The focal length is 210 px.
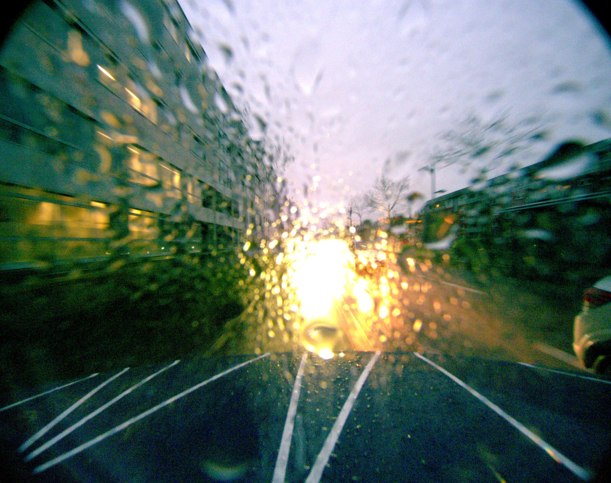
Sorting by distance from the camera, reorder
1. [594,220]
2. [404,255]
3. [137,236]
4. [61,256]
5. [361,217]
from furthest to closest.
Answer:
[361,217] > [404,255] > [137,236] > [61,256] > [594,220]

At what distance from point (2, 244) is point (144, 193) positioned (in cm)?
630

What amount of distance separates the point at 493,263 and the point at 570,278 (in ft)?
31.2

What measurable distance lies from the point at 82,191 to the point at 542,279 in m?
13.9

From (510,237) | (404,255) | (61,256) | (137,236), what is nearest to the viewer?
(61,256)

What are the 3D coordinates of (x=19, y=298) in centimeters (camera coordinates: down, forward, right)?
(133, 520, -695)

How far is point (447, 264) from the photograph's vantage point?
1199 centimetres

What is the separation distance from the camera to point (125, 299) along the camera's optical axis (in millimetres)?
5243

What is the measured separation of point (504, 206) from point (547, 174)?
9.96 meters

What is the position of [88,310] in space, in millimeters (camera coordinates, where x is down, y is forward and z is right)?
(1372, 4441, -4518)

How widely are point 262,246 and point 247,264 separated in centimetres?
3090

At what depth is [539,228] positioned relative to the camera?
7812mm

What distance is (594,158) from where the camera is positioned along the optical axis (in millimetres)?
32664

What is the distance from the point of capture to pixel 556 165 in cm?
3707

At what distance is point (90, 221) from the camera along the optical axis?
9507mm

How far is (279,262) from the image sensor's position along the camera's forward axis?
15.4m

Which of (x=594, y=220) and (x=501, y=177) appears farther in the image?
(x=501, y=177)

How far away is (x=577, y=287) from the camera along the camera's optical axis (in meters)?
2.03

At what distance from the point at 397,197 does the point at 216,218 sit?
1902cm

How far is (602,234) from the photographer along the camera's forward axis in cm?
611

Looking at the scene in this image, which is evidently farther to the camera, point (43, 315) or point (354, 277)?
point (354, 277)

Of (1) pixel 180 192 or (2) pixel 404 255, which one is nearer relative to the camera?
(1) pixel 180 192

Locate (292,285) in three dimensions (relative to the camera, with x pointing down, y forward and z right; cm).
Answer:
(167, 862, -58)
